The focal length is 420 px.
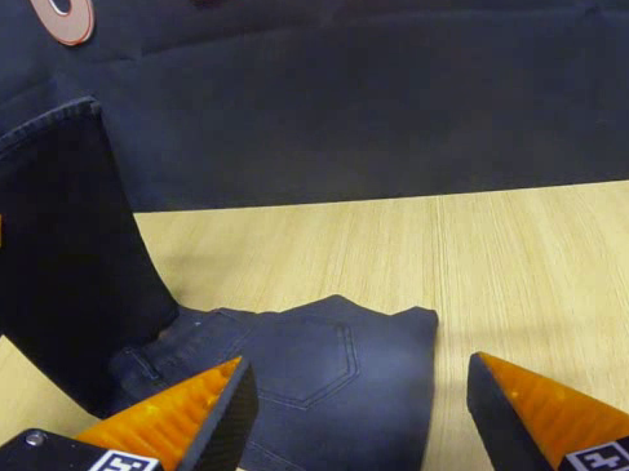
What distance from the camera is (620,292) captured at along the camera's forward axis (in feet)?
1.190

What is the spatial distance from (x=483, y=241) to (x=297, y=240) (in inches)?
10.21

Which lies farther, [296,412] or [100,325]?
[100,325]

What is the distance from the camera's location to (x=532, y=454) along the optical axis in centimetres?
8.2

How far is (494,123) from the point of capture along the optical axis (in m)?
0.477

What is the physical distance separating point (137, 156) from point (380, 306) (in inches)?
21.05

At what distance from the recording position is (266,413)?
344 millimetres

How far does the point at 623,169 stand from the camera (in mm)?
479

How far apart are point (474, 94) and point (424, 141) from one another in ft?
0.337

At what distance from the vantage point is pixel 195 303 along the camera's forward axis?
0.546 metres

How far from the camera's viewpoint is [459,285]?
45.1 cm

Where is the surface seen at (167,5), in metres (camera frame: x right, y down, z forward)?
(-0.210, -0.345, 0.459)

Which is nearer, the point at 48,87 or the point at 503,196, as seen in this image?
the point at 503,196

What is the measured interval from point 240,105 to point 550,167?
452mm

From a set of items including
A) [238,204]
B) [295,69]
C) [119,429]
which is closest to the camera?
[119,429]

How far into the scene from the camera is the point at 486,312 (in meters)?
0.410

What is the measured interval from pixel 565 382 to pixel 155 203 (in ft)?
2.482

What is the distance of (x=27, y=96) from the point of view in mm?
664

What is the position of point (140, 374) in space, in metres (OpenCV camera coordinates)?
(-0.195, 0.180, 0.413)

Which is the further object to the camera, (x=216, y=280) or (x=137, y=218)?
(x=137, y=218)

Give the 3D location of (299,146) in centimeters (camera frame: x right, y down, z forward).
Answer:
(-2.3, -14.5, 58.7)

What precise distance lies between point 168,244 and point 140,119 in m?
0.246

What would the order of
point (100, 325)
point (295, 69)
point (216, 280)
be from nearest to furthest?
point (100, 325), point (295, 69), point (216, 280)
